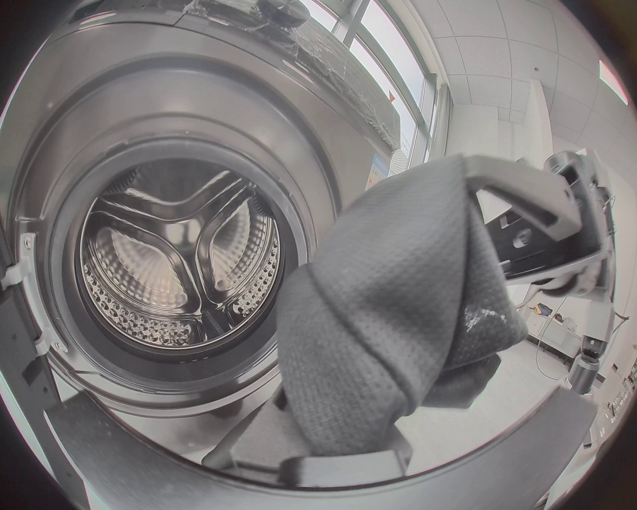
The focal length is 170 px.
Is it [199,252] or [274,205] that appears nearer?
[274,205]

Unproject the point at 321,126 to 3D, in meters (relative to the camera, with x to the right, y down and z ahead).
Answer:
(0.004, -0.154, 0.176)

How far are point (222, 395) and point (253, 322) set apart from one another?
0.484 feet

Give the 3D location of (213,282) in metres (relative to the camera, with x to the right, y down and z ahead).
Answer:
(-0.305, 0.080, 0.453)

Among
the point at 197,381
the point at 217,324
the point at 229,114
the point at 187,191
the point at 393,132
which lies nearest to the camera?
the point at 229,114

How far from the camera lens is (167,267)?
34.7 cm

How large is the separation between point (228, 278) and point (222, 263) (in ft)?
0.194

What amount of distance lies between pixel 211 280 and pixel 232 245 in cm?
11.9

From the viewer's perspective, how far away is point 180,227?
33.8cm

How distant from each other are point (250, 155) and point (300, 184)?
0.071 meters

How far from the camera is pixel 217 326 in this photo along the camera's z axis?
375 mm

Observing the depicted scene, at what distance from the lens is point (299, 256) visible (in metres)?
0.240

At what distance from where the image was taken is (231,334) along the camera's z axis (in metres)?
0.287

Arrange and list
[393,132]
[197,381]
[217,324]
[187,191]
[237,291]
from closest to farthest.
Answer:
1. [197,381]
2. [393,132]
3. [187,191]
4. [217,324]
5. [237,291]

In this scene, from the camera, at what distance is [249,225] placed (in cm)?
48.9

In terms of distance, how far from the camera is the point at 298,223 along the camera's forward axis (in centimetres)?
21.8

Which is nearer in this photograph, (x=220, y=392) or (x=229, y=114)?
(x=229, y=114)

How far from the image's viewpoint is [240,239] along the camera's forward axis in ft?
1.592

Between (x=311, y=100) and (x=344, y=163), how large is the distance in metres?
0.095

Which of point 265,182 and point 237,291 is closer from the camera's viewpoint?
point 265,182

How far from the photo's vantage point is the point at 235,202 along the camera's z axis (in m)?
0.415

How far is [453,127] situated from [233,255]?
9.900 ft

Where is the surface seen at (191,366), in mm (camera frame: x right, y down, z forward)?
(-203, 179, 209)
